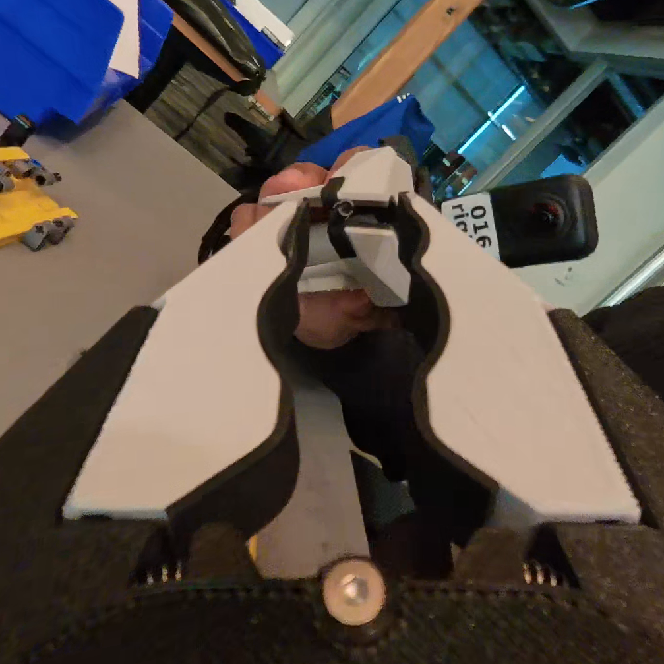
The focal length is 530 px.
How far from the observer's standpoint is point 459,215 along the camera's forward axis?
11.46 inches

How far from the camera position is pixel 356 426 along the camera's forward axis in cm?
41.3

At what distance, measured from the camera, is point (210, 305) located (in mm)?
96

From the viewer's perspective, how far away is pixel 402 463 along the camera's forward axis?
406 mm

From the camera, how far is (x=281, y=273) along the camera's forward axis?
0.10 m

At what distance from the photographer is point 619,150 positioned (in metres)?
2.71

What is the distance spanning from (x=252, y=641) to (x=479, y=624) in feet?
0.07

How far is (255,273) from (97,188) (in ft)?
1.00

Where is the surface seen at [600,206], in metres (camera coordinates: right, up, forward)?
(1.469, 0.707, 2.735)

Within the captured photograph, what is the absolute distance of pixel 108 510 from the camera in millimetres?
69

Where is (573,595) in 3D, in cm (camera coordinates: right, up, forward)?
(2.4, -2.5, 5.5)

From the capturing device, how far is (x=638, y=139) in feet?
8.66

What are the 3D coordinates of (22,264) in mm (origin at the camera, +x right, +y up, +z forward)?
(-143, 35, 255)

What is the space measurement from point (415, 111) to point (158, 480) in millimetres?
2045

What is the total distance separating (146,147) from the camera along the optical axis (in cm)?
47.9
